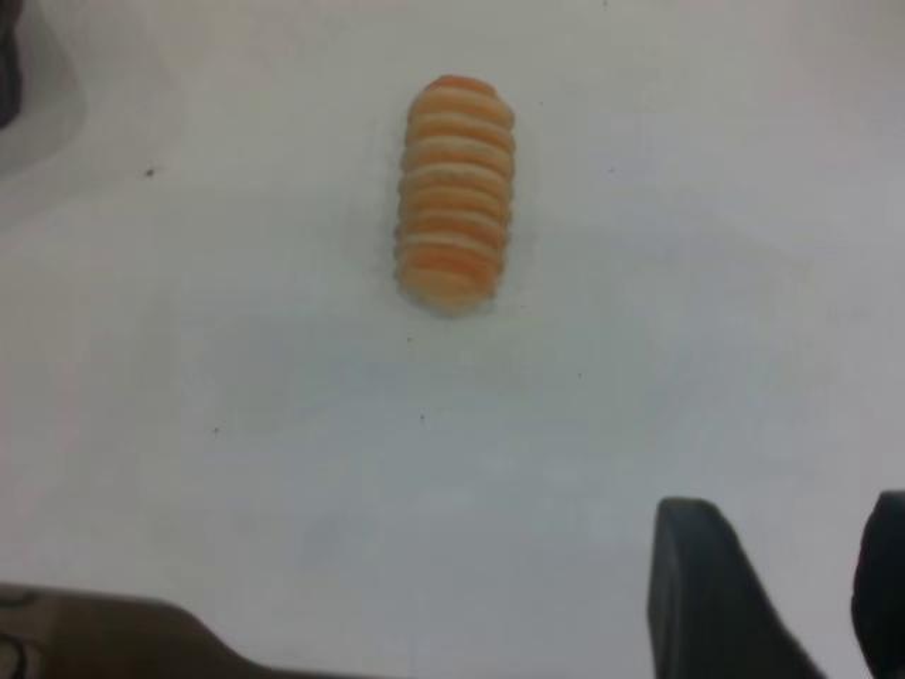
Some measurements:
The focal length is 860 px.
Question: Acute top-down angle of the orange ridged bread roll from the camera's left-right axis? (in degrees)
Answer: 87

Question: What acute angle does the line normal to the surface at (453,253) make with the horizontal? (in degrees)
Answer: 77

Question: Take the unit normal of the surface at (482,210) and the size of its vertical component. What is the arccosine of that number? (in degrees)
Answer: 23

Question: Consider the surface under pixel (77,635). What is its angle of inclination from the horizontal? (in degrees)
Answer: 3

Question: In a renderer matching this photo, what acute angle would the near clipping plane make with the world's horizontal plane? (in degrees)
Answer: 26

